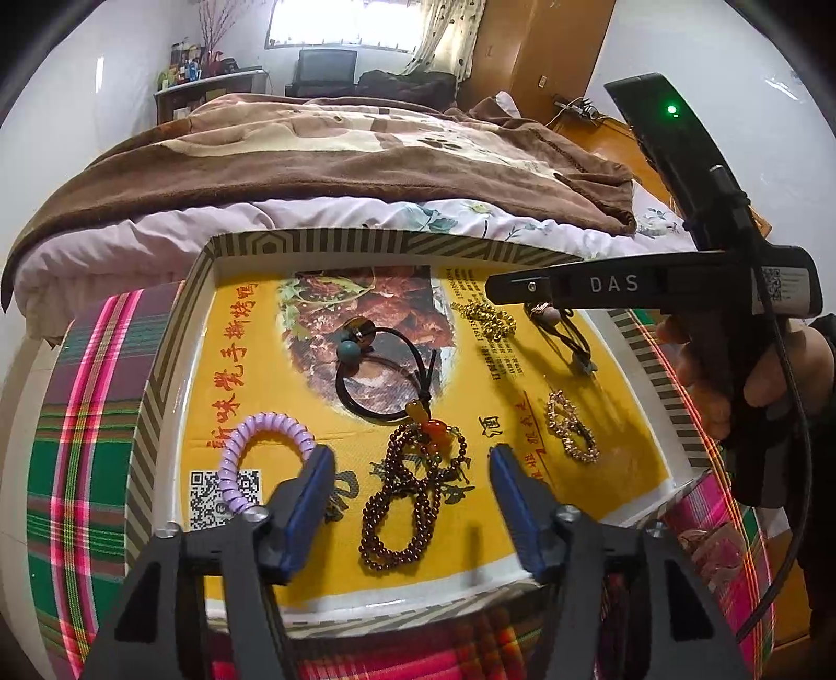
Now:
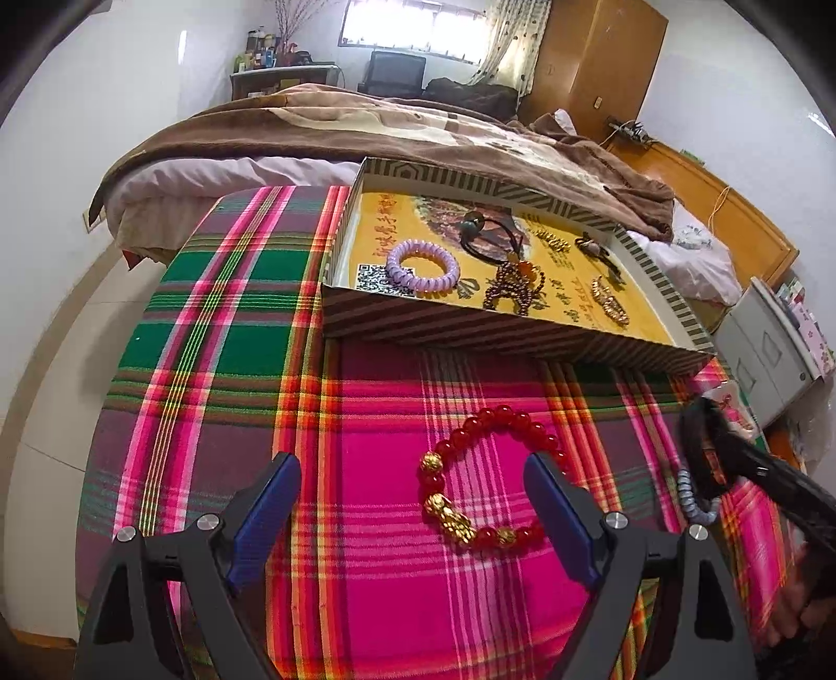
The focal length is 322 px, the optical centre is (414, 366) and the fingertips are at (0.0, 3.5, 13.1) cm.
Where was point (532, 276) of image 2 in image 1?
[445, 443]
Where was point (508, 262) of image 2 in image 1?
[408, 422]
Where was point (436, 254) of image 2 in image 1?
[289, 437]
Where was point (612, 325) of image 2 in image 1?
[574, 472]
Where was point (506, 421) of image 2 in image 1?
out of view
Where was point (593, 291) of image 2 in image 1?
[548, 418]
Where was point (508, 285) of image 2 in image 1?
[405, 472]
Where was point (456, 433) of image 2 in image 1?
out of view
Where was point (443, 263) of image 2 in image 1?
[300, 453]
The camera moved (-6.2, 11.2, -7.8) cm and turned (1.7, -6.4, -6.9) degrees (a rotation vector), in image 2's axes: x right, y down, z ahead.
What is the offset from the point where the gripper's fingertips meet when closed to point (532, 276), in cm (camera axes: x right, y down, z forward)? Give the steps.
Same point in image 1: (445, 443)
Lens distortion: small
Without the rotation = (445, 443) rotated by (-1.7, 6.4, 6.9) degrees = (472, 460)
Disparity in y = 460 − 276 = 184 px
Pixels from centre = 460 − 366 = 94 px
Depth = (focal length × move down − pixels from centre × move ahead) ÷ disparity = (322 × 11.2 − 94 × (-7.8)) ÷ 184 = (3606.4 − (-733.2)) ÷ 184 = 4339.6 ÷ 184 = 23.6 cm
Right of the camera ≈ 9.3 cm
Down from the camera ≈ -7.1 cm
Offset = (right, down, depth) − fingertips = (9.3, -7.1, 23.6) − (0.0, 3.5, 13.1) = (9.3, -10.6, 10.5) cm
Is that point where the fingertips would close? no
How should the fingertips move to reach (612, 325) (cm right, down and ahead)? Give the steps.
Same point in image 1: (574, 472)
Lens distortion: too large to triangulate
Estimated depth ≈ 22.9 cm
Right of the camera ≈ 16.4 cm
Down from the camera ≈ -3.4 cm
Offset = (right, down, depth) − fingertips = (16.4, -3.4, 22.9) − (0.0, 3.5, 13.1) = (16.4, -6.9, 9.8) cm
Is that point where the fingertips would close? no
